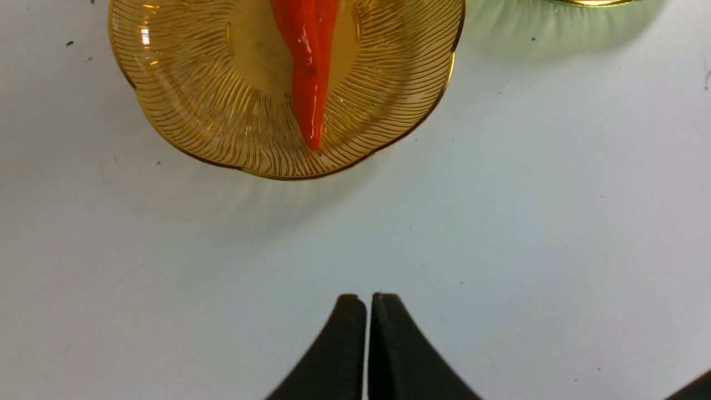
If I'm looking through this camera, how far away is the spot at pixel <423, 26>?
(A) 742 millimetres
(B) 378 millimetres
-> (B) 378 millimetres
How far is the spot at pixel <21, 211> from me, looking through this camera?
(A) 373 millimetres
(B) 60 millimetres
(C) 111 millimetres
(D) 203 millimetres
-> (A) 373 millimetres
What's the z-distance of the spot at pixel <410, 242> from the camera?
(A) 376 millimetres
(B) 760 millimetres
-> (A) 376 millimetres
The spot at pixel <487, 321> is how far from the camera?
(A) 765 millimetres
(B) 369 millimetres
-> (B) 369 millimetres
Camera distance of the spot at pixel <524, 122>?
(A) 391 millimetres
(B) 821 millimetres
(C) 186 millimetres
-> (A) 391 millimetres
Could you estimate how far the spot at pixel <10, 78> is from the camera?
(A) 387 millimetres
(B) 214 millimetres
-> (A) 387 millimetres
How far does the spot at pixel <106, 306> lie from the point of view of this shot?
(A) 233 millimetres
(B) 894 millimetres
(C) 571 millimetres
(D) 365 millimetres
-> (D) 365 millimetres
